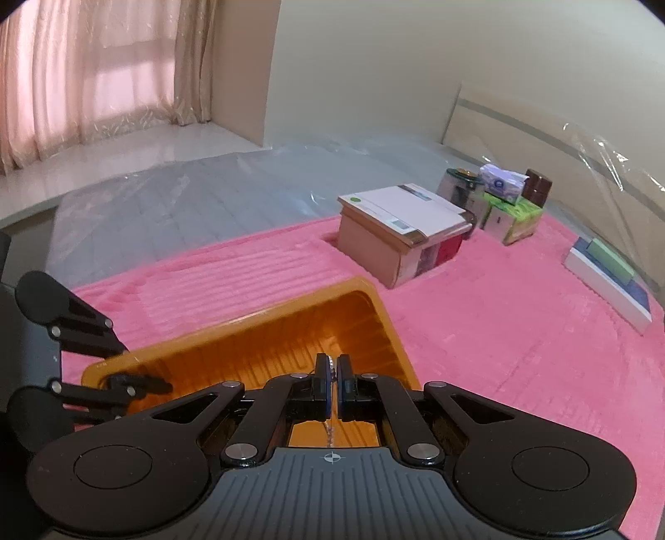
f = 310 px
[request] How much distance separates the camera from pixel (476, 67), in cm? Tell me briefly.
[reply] Somewhere near 136.2 centimeters.
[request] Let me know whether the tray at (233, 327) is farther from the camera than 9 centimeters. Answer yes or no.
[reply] yes
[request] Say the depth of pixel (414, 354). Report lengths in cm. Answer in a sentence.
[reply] It's roughly 40.3 centimeters from the lens.
